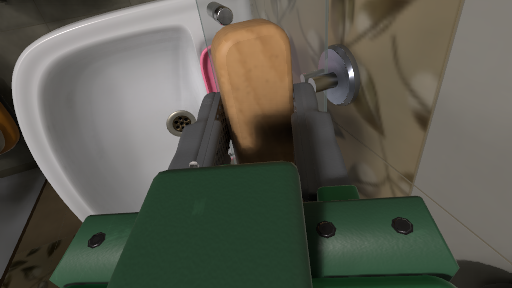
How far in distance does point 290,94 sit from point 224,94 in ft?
0.110

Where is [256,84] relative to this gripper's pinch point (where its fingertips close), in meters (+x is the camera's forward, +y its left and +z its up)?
(-0.027, 0.002, 0.008)

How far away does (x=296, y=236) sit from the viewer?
4.3 cm

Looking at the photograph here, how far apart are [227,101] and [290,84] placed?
0.106 feet

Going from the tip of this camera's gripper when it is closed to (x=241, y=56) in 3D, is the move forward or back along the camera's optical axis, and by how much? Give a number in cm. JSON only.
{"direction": "back", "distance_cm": 3.6}

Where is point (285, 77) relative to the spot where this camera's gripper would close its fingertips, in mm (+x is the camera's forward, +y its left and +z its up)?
(-25, -12, 12)

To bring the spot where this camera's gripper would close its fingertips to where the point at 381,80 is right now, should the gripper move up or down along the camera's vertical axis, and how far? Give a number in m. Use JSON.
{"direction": "up", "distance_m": 0.028}

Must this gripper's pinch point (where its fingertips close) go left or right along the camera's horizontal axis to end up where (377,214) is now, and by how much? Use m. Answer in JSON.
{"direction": "right", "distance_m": 0.028}

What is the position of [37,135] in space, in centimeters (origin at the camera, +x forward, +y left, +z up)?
(42.9, 34.2, 1.3)

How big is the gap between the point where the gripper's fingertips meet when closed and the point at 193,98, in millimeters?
482

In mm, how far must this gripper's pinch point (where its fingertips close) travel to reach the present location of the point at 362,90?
122

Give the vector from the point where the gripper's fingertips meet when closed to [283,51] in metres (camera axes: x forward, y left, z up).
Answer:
(-0.032, -0.010, 0.022)

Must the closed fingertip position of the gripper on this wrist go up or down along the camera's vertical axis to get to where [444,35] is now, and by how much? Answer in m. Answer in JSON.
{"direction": "up", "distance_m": 0.040}

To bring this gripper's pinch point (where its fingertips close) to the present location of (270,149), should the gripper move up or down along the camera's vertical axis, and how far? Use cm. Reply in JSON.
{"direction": "down", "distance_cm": 2.3}

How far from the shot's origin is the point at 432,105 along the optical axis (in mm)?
173

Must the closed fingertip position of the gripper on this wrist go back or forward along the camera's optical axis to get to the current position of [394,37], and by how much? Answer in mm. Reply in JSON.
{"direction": "forward", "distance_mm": 29}

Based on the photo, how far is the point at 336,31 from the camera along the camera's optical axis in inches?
9.65

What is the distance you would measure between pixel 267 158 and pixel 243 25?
0.234 feet

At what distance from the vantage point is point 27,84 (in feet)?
1.277

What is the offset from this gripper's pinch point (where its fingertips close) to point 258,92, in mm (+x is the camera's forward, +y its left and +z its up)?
(-25, 1, 5)
